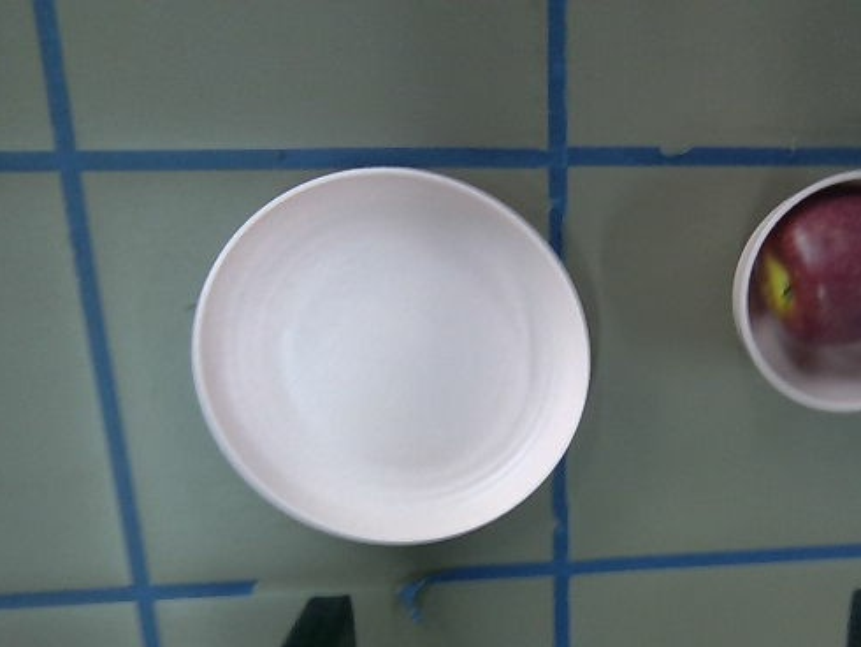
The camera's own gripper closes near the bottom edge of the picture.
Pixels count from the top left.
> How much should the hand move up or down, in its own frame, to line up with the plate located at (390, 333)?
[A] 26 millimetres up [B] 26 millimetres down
A
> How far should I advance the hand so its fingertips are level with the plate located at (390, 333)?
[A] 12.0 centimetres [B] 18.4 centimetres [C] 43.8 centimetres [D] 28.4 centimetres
D
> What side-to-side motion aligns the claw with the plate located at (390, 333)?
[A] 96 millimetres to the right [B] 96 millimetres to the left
B
